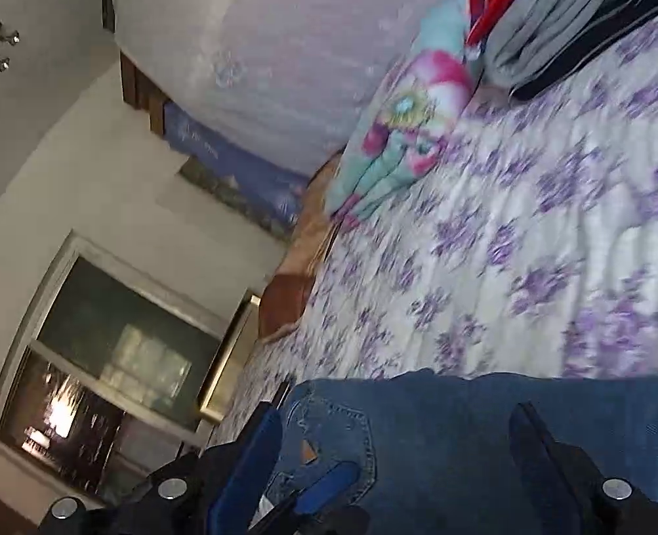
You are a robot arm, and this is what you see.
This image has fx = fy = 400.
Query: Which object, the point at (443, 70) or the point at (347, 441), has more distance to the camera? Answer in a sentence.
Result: It's the point at (443, 70).
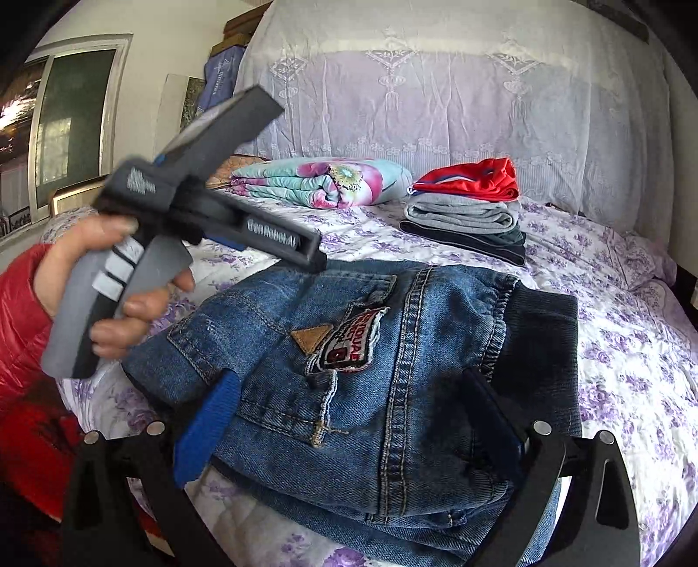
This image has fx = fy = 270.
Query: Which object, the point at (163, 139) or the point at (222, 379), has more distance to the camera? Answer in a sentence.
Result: It's the point at (163, 139).
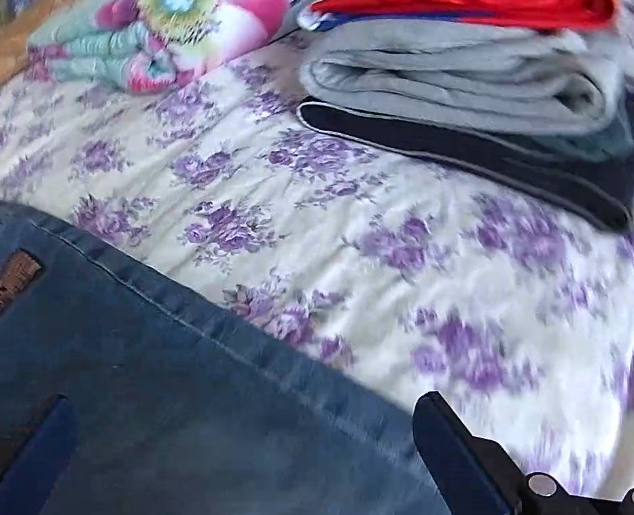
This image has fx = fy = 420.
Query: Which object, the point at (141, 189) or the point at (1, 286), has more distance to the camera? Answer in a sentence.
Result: It's the point at (141, 189).
